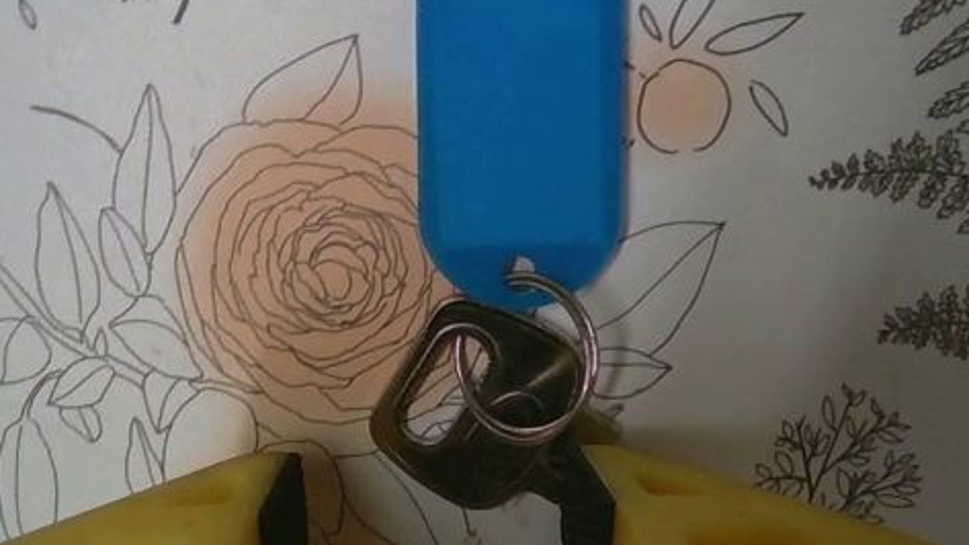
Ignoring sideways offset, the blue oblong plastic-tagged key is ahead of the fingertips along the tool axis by 1.7 cm.
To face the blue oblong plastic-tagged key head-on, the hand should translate 0.9 cm right and 5.1 cm up.
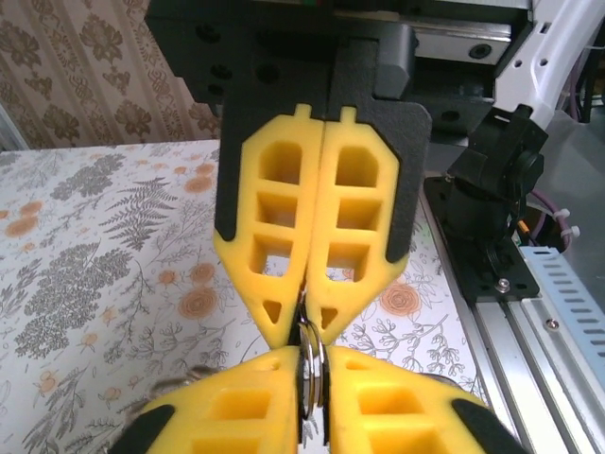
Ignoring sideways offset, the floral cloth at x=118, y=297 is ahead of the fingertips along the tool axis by 24.7 cm.
